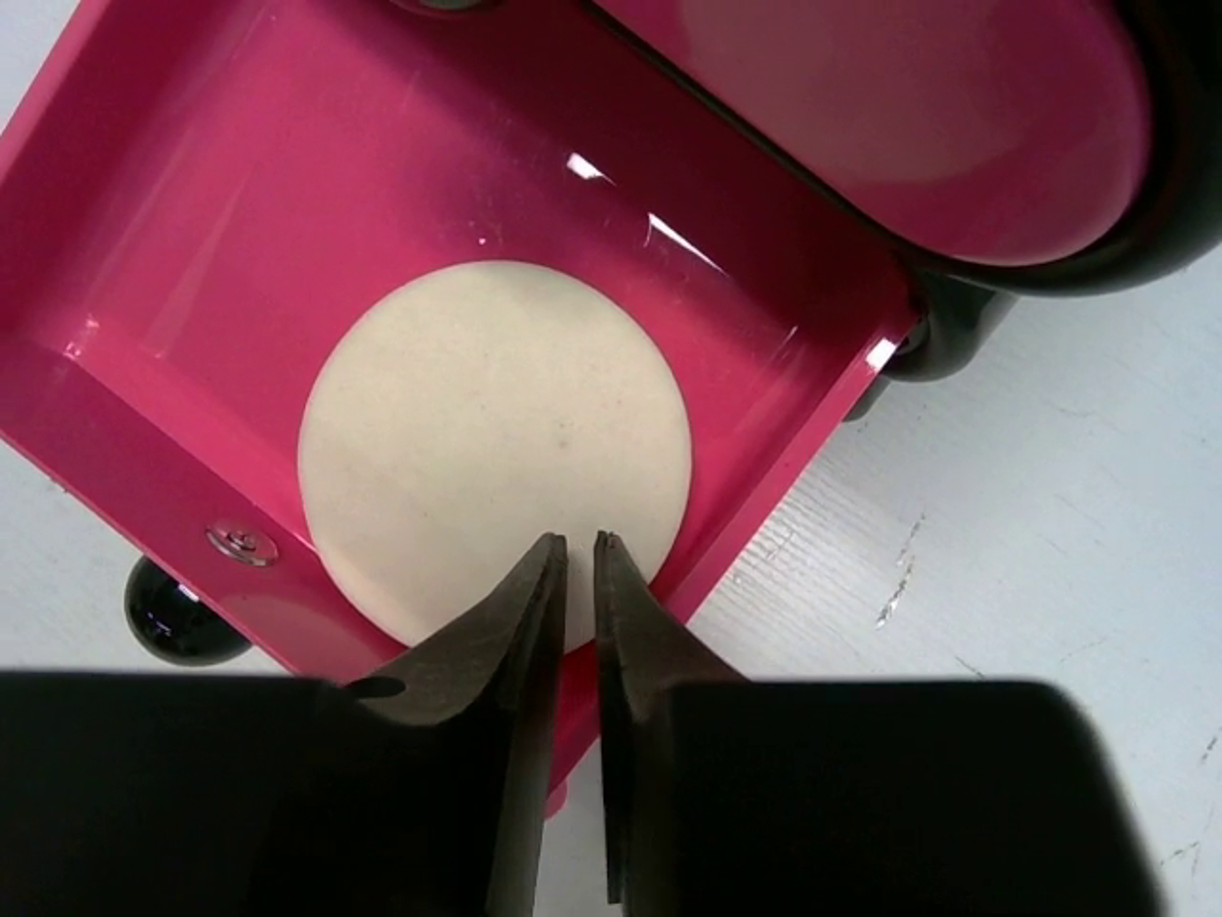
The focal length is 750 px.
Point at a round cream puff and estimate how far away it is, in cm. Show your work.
Position in the image: (493, 449)
Edges: (298, 449), (691, 459)
Size in the image = √((691 − 298)² + (459 − 449)²) = 393 px
Real size ≈ 8.7 cm
Distance = focal length × real size ÷ size in the image = 750 × 8.7 ÷ 393 = 16.6 cm
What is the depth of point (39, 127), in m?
0.153
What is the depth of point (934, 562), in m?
0.232
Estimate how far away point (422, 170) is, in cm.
17.2
